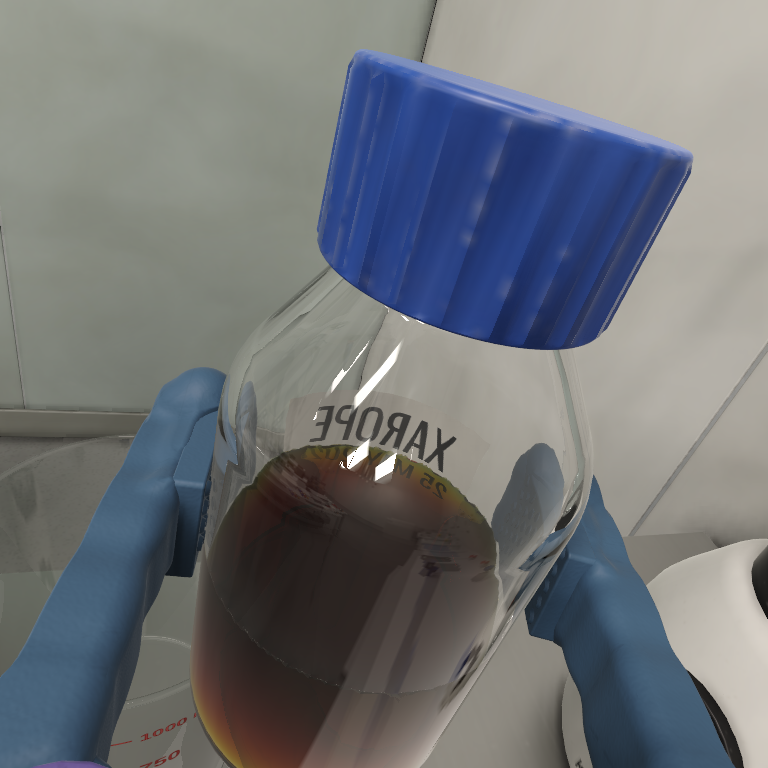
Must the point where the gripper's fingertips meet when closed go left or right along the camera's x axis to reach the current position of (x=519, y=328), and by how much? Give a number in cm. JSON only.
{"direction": "right", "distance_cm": 1.8}

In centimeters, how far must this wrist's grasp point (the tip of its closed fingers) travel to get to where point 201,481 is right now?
5.1

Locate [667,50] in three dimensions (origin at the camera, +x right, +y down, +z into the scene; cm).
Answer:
(32.0, -37.6, 61.5)

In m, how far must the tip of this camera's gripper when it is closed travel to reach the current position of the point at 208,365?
1.573

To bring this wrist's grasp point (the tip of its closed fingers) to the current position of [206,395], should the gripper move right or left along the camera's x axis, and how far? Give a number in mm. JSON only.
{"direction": "left", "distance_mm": 36}

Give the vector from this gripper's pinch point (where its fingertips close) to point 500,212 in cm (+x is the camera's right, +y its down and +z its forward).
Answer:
(1.4, -3.8, -7.4)

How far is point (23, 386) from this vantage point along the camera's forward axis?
59.37 inches

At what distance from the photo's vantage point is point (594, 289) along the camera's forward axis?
6.7 centimetres

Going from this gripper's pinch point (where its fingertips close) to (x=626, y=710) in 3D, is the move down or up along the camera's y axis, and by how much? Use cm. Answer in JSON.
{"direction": "down", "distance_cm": 2.8}

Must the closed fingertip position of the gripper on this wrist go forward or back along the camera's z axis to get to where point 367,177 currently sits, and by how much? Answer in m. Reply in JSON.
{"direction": "back", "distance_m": 0.067}

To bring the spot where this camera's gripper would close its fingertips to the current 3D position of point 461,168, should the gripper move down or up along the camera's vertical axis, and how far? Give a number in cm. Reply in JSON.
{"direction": "up", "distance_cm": 4.2}

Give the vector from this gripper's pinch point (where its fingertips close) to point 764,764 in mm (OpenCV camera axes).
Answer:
(153, 133, 84)

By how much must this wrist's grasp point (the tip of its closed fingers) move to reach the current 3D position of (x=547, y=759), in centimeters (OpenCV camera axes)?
(9.6, 19.8, 18.1)

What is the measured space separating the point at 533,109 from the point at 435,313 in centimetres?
2.4

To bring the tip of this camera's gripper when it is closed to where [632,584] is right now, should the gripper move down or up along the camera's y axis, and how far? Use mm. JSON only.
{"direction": "down", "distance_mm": 18}

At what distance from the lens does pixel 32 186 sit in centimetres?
123.3

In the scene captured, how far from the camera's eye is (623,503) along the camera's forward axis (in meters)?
0.641

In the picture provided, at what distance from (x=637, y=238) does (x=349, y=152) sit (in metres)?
0.038

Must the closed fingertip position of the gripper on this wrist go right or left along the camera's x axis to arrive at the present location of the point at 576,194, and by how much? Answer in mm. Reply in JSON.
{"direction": "right", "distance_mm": 22}

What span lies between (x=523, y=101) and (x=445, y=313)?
2.7 centimetres
